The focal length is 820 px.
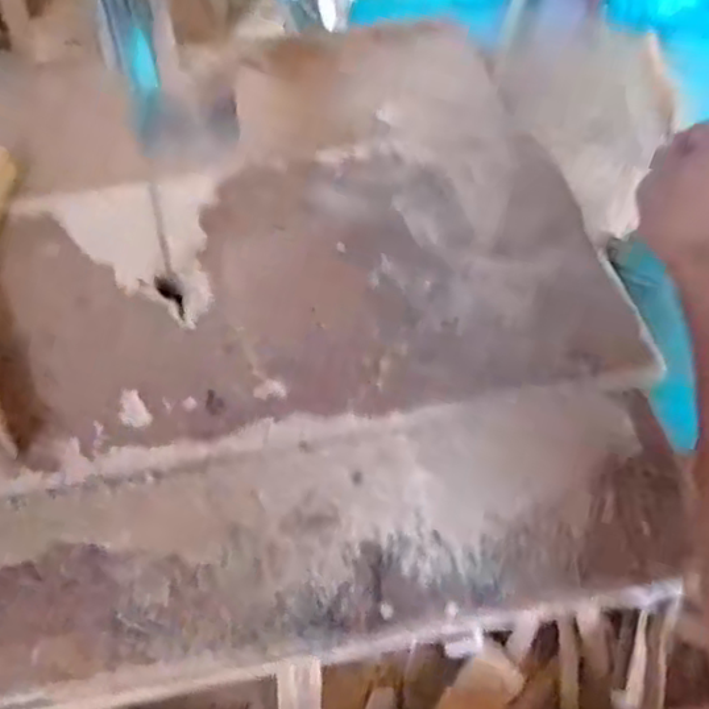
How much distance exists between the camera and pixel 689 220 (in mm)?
521

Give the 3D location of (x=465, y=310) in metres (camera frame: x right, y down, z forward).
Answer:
(0.073, -0.029, 0.570)

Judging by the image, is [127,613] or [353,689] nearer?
[127,613]

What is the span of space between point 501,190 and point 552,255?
6.3 cm

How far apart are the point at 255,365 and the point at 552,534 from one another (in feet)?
0.681

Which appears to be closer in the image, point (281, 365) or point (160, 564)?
point (160, 564)

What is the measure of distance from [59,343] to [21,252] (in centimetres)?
8.3

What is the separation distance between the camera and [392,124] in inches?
25.92

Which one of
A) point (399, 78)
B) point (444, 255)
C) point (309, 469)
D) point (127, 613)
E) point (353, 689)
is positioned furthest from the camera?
point (353, 689)

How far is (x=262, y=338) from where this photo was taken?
1.775 ft

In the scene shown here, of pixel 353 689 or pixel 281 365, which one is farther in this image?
pixel 353 689

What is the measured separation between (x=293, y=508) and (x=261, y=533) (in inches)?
0.97

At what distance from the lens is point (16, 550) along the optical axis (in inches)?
17.92

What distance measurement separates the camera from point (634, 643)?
3.817 feet

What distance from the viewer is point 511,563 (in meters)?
0.483

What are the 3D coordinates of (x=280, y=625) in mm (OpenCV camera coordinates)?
(-42, 151, 450)

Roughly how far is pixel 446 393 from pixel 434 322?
0.054 meters

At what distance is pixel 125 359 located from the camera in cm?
52.4

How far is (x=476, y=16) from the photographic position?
1.534m

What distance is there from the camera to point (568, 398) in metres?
0.539

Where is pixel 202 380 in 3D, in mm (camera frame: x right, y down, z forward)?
(-100, 17, 522)

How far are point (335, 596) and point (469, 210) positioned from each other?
0.979 feet

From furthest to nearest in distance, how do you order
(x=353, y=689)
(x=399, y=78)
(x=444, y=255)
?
(x=353, y=689), (x=399, y=78), (x=444, y=255)
